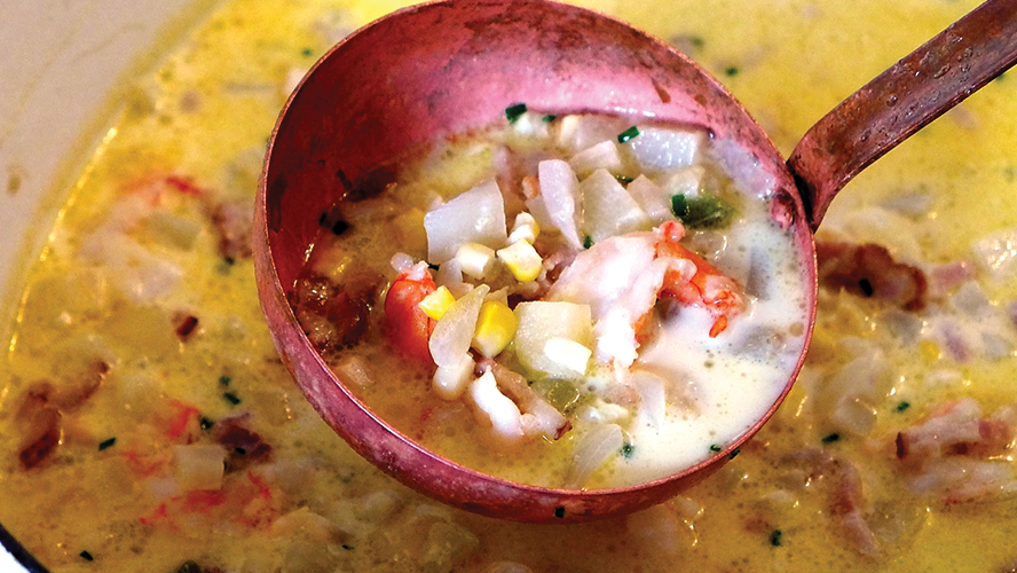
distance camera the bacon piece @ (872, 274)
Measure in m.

The bacon piece @ (872, 274) appears at a camera distance of 0.324 m.

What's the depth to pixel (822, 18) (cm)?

In camera coordinates, pixel (822, 18) has a depth of 37.1 cm.

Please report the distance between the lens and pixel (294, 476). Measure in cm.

Measured from the camera, pixel (294, 476) is 30.1 cm away.

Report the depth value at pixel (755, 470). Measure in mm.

From the lens, pixel (755, 470) is about 305 mm away.

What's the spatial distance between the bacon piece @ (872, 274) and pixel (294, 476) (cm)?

The vector from the bacon piece @ (872, 274) to pixel (294, 476) has a length of 11.7 cm.

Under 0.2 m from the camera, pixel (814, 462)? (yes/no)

no

